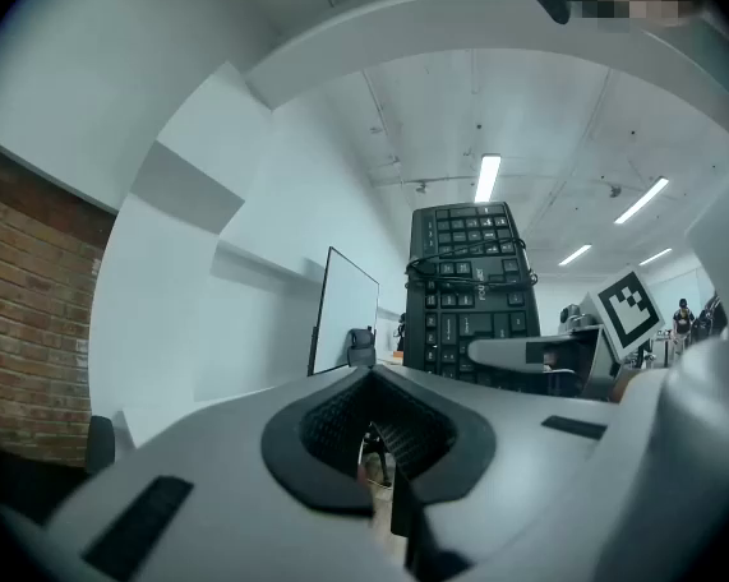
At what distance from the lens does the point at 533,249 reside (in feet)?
12.952

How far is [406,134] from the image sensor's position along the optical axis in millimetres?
1803

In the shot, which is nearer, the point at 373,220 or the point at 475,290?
the point at 475,290

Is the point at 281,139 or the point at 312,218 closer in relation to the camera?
the point at 281,139

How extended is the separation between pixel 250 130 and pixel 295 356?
1488 mm

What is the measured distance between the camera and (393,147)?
1820mm

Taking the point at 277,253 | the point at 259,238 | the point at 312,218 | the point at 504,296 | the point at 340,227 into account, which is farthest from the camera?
the point at 340,227

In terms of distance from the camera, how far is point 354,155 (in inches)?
75.30

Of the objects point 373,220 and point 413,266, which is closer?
point 413,266

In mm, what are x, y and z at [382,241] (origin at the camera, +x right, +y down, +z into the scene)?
(282, -773, 2947)

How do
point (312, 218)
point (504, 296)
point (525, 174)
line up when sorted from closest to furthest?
point (504, 296) < point (312, 218) < point (525, 174)

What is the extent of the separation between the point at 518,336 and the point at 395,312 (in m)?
3.776

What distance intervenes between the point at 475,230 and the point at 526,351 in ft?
0.514

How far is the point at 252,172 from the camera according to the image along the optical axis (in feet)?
2.167

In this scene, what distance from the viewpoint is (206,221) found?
61.9 cm

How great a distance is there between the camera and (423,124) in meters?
1.647

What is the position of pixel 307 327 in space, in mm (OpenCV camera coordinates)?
(-482, 310, 1582)

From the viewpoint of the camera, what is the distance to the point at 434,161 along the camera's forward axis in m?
2.110

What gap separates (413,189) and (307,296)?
2283 mm

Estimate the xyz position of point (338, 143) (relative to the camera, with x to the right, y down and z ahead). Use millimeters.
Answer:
(-259, -1457, 1589)

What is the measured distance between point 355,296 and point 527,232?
4128mm

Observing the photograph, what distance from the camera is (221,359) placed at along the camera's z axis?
2.976 feet

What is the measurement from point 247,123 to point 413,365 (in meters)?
1.038
